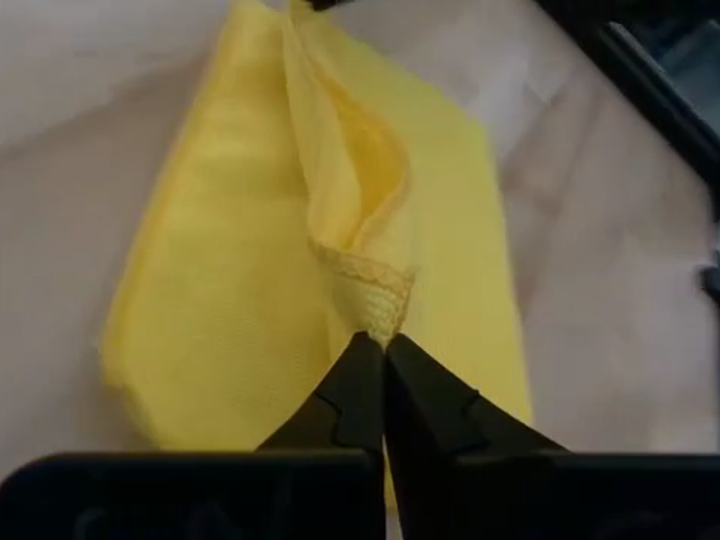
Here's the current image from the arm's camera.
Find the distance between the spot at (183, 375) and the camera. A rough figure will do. Approximately 14cm
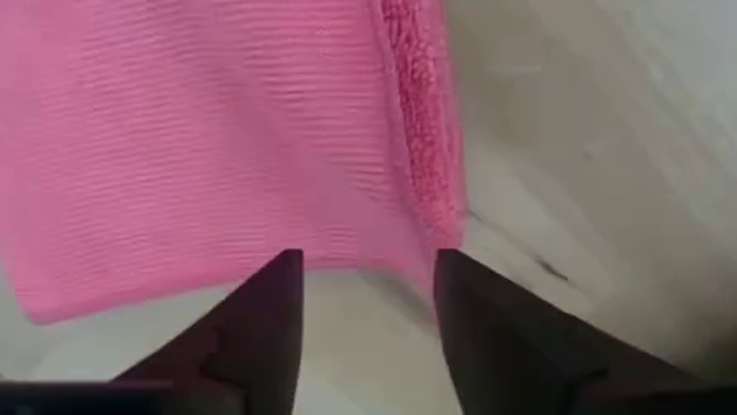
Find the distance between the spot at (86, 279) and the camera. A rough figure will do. Approximately 17cm
